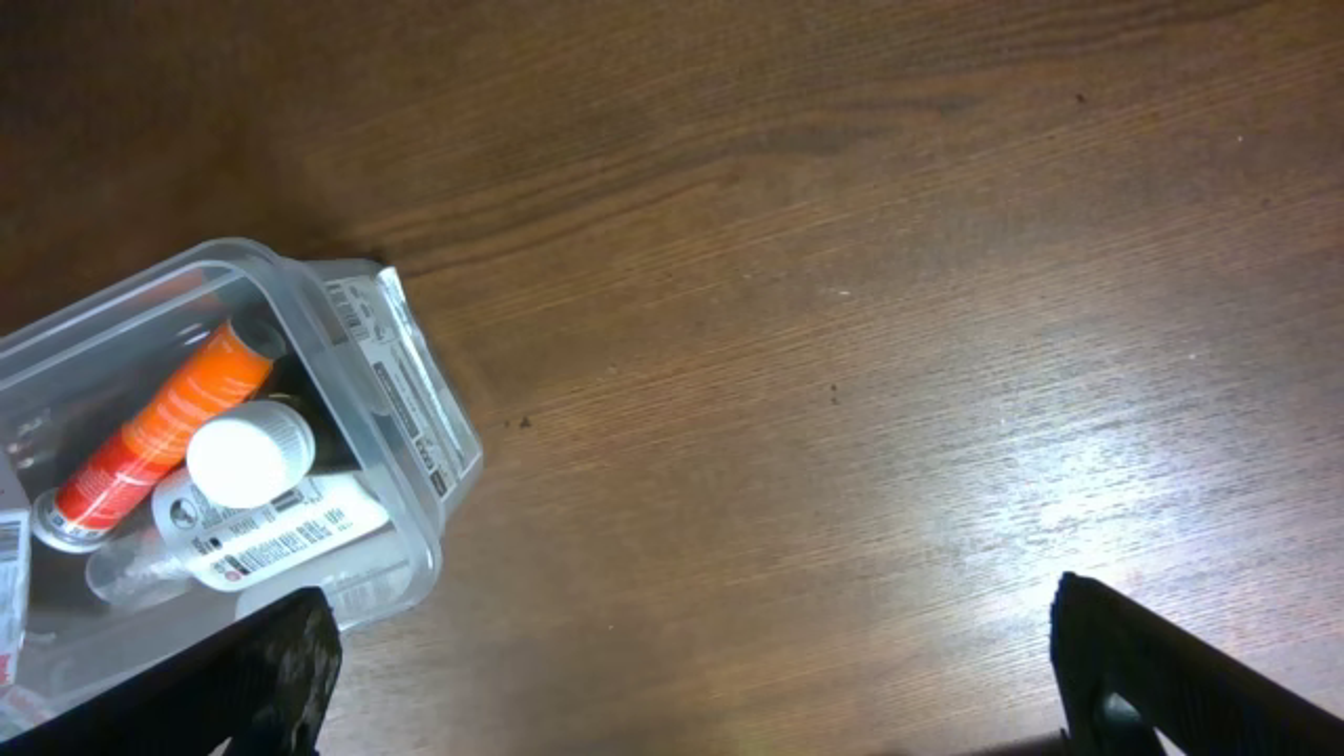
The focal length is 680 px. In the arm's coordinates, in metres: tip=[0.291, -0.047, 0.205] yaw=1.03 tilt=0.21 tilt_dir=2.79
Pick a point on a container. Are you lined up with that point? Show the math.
Container: pixel (68, 389)
Going straight down, the gripper lands at: (688, 348)
Offset right in the image ~ -0.297 m
Offset up in the image ~ -0.024 m
Image right, in the arm's axes = (cos(yaw), sin(yaw)) = (cos(1.03), sin(1.03)) = (0.515, 0.857)
Image up, in the arm's axes = (-sin(yaw), cos(yaw)) = (-0.857, 0.515)
Move = offset right * image right + offset up * image up = -0.297 * (0.515, 0.857) + (-0.024) * (-0.857, 0.515) = (-0.132, -0.267) m
New position = tip + move = (0.291, -0.047) + (-0.132, -0.267) = (0.159, -0.314) m
Length of the move = sqrt((-0.132)**2 + (-0.267)**2) = 0.298 m
Lined up (within 0.02 m)? 0.298 >= 0.02, so no
